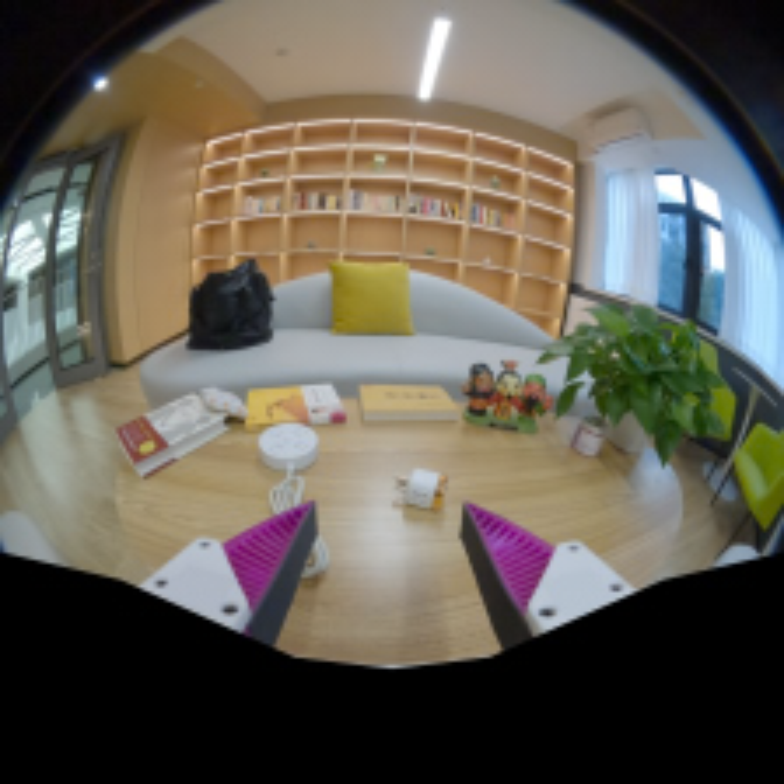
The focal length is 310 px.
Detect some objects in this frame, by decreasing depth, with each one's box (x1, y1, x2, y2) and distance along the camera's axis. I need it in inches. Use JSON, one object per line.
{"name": "wooden bookshelf", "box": [192, 119, 574, 336], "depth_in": 100.7}
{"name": "gray sofa", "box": [140, 273, 567, 406], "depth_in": 60.8}
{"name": "yellow pillow", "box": [329, 262, 413, 336], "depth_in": 55.1}
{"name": "black bag", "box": [186, 259, 273, 350], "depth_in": 39.8}
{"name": "yellow book", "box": [360, 385, 462, 420], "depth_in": 25.5}
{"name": "colorful cartoon figurine", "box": [490, 360, 522, 427], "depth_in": 24.7}
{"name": "colorful cartoon figurine", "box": [462, 364, 494, 416], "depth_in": 24.2}
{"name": "yellow book", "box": [245, 385, 346, 430], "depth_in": 24.1}
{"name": "colorful cartoon figurine", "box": [518, 374, 553, 430], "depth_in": 23.7}
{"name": "white round power strip", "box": [259, 424, 318, 469], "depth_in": 18.5}
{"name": "white power adapter", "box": [259, 424, 329, 578], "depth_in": 17.8}
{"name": "red and white book", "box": [116, 392, 228, 476], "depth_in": 15.6}
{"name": "white cable", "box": [270, 462, 329, 578], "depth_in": 15.1}

